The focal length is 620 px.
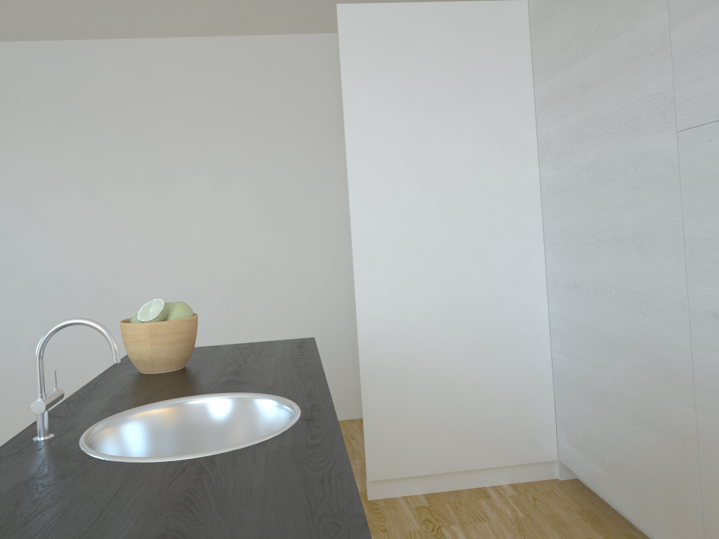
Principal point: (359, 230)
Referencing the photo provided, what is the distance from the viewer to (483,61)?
3074mm

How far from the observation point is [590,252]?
263 cm

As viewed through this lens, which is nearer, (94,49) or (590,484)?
(590,484)

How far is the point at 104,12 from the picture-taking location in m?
3.71

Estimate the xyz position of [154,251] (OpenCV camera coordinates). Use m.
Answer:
(-1.39, 0.14, 4.19)

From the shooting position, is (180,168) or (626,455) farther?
(180,168)

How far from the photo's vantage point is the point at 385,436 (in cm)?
299

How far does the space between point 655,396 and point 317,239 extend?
8.37 feet

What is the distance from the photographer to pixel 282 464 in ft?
3.05

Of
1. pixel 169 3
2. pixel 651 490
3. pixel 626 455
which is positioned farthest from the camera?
pixel 169 3

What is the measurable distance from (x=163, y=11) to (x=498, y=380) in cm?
287

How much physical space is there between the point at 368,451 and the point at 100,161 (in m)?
2.62

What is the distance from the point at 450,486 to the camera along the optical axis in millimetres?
3047

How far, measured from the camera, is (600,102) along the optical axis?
247 cm

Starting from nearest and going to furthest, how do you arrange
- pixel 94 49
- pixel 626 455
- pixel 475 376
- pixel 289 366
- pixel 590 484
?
pixel 289 366, pixel 626 455, pixel 590 484, pixel 475 376, pixel 94 49

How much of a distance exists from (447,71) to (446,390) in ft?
5.12

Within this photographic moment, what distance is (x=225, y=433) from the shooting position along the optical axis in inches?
53.0

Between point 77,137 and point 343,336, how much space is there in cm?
224

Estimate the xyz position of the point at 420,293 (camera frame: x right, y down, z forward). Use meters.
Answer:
(0.30, 0.31, 3.02)

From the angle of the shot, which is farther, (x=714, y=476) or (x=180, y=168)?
(x=180, y=168)

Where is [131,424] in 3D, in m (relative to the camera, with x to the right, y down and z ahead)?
(-0.47, 0.40, 1.27)

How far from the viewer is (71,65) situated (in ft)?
13.6

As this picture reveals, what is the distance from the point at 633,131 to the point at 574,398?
129 centimetres
